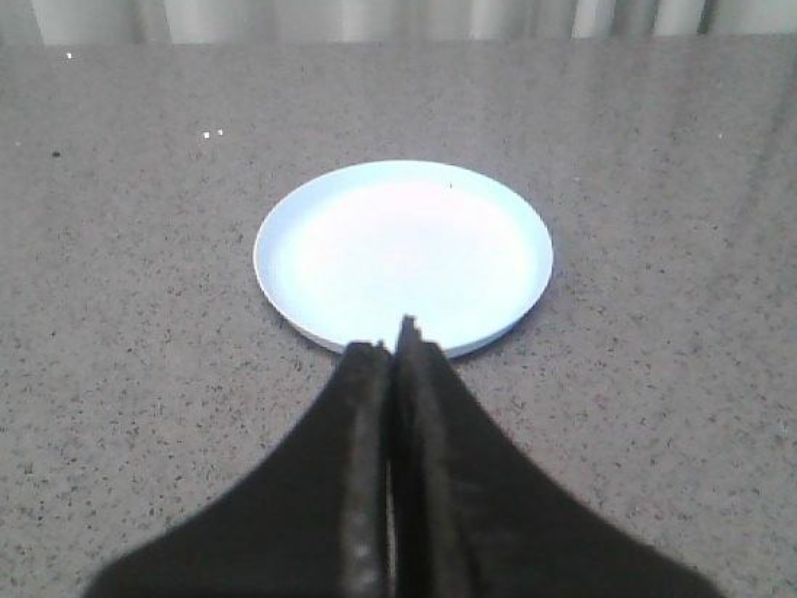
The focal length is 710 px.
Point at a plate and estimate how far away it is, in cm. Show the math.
Position in the image: (381, 241)
Opposite edges: (254, 249), (551, 264)
Apparent span = √((551 - 254)² + (264 - 249)²) = 297 px
Actual span ≈ 18.2 cm
Depth = focal length × actual span / apparent span = 710 × 18.2 / 297 = 43.5 cm
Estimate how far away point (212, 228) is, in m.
0.487
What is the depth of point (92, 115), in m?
0.610
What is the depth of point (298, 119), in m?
0.603
